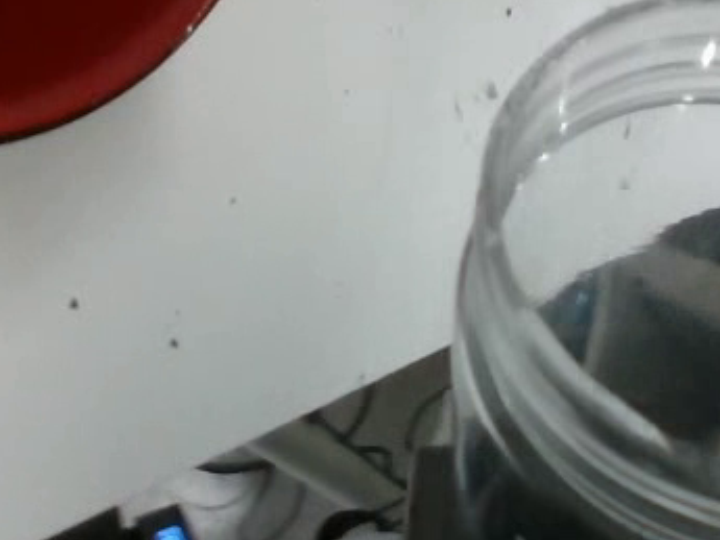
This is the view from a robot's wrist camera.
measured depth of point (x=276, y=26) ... 375 mm.
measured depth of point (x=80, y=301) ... 355 mm.
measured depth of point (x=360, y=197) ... 433 mm.
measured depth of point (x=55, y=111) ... 249 mm.
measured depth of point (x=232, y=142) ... 378 mm.
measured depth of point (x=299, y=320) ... 431 mm.
